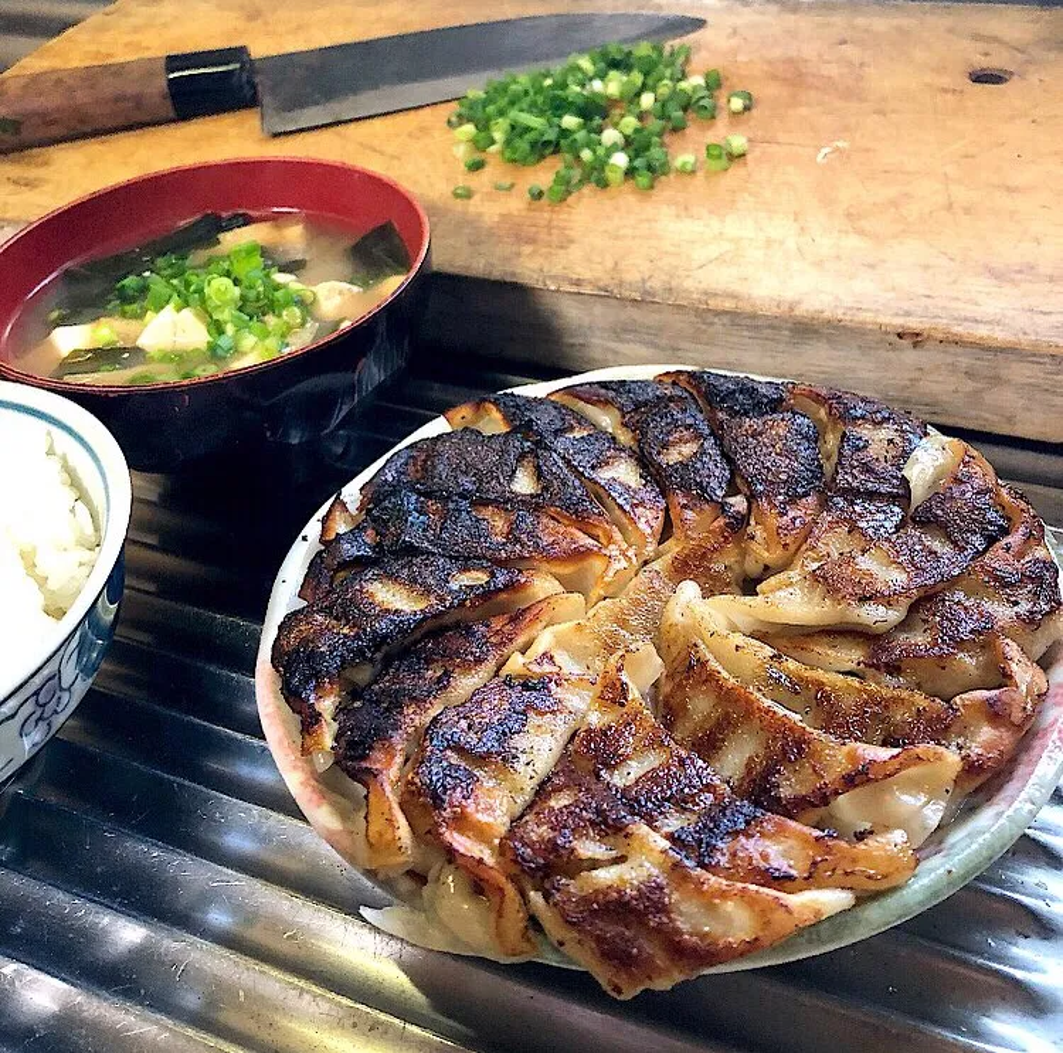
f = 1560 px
The camera is separated from the point at (298, 693) by 0.34m.
The chopped scallion pile near (594, 119) has a depth from the camera of 0.53m.
The distance between the lens and the knife blade near (432, 64) is 0.57m.
Judging by eye, the point at (554, 138) is 0.52m from the camera.
The point at (920, 50) sits 0.56m from the camera.
